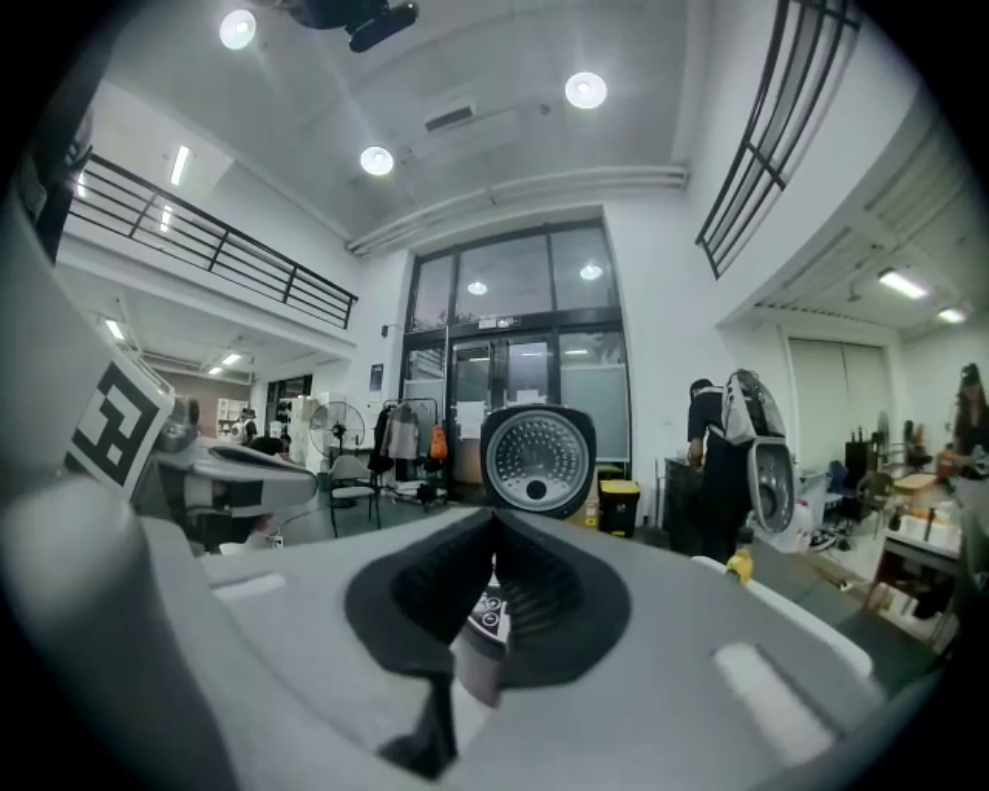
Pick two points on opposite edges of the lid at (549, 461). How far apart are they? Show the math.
Real size: about 25.7 cm
Edges: (481, 461), (595, 461)
Size in pixels = 595 - 481 = 114 px
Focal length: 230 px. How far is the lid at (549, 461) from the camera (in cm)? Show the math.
Depth = focal length * real size / size in pixels = 230 * 25.7 / 114 = 51.9 cm
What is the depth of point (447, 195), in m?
3.256
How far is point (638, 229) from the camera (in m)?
2.608
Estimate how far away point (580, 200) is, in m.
2.932
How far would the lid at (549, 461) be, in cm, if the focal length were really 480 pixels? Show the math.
Depth = focal length * real size / size in pixels = 480 * 25.7 / 114 = 108.2 cm
